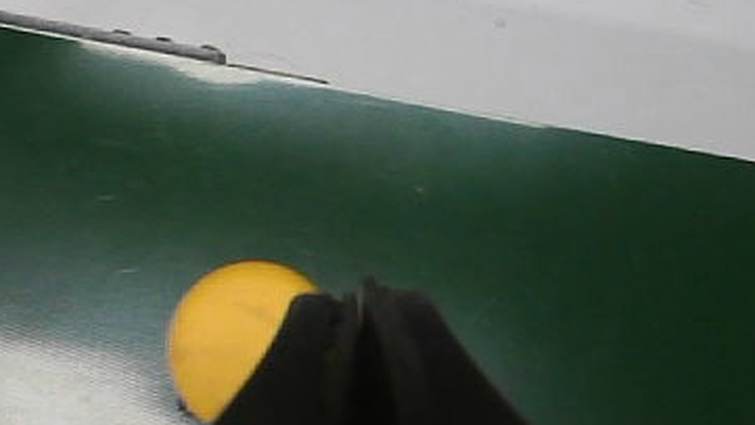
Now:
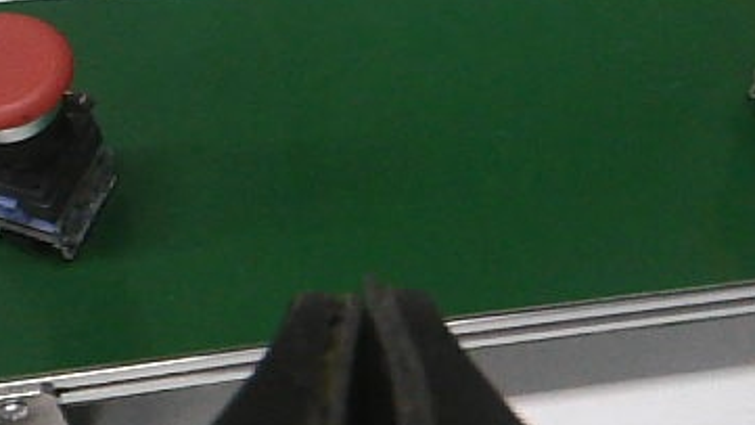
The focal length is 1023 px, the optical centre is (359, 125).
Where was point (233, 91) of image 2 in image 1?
[548, 288]
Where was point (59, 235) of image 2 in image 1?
out of view
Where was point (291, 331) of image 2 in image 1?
on the gripper
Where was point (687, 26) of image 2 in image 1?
out of view
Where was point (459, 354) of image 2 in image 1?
on the gripper
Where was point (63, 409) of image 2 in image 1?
out of view
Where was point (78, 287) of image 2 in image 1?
out of view
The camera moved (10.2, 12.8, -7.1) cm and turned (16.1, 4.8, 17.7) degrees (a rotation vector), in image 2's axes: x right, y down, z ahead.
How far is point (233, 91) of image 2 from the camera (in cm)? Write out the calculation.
Match in image 1: (548, 288)
Lens distortion: small
Without the rotation = (548, 288) rotated by (-16.1, -4.8, -17.7) degrees = (562, 536)
Parallax in y = 536 − 91 = 445 px
Pixels from centre = 536 − 125 = 411 px
Depth = (focal length × move down − pixels from centre × move ahead) / parallax = (1023 × 12.8 − 411 × (-7.1)) / 445 = (13094.4 − (-2918.1)) / 445 = 16012.5 / 445 = 36.0 cm
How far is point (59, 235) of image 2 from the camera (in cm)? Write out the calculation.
Match in image 1: out of view, so can't triangulate
Depth by eye ≈ 30.7 cm
